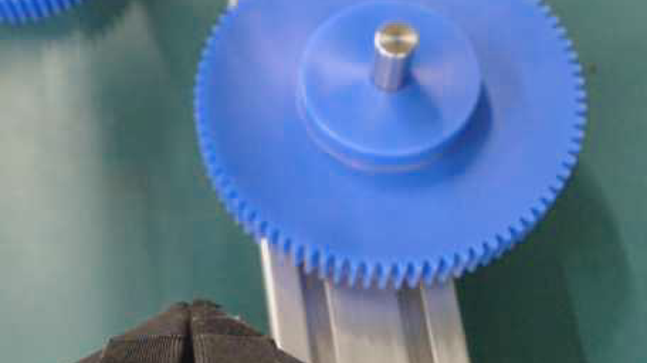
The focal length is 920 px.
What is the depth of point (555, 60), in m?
0.28
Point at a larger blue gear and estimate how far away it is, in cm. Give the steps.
Position in the image: (295, 125)
Opposite edges: (196, 117), (585, 117)
Apparent size = 585 - 196 = 389 px
Physical size ≈ 11.7 cm
Depth = focal length * physical size / apparent size = 920 * 11.7 / 389 = 27.7 cm
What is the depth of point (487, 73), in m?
0.28
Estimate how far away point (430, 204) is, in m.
0.27
